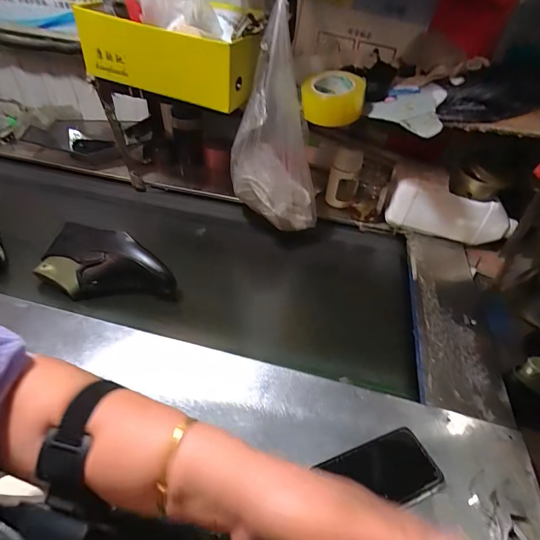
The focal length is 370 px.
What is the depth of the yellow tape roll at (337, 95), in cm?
75.5
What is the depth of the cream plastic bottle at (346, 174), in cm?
95.8
